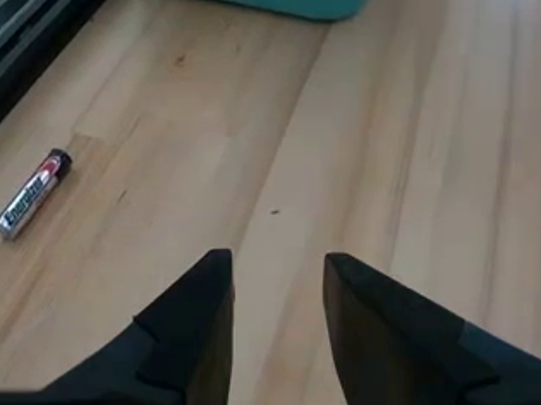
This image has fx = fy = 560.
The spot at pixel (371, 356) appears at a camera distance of 8.3 cm.
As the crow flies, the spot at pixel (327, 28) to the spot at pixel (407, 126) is 7.9 cm.
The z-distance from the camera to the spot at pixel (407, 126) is 25.9 cm.
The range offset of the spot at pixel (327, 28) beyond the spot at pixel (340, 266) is 20.2 cm.
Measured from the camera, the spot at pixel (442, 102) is 26.9 cm away.
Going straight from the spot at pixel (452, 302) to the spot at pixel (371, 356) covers 13.6 cm.
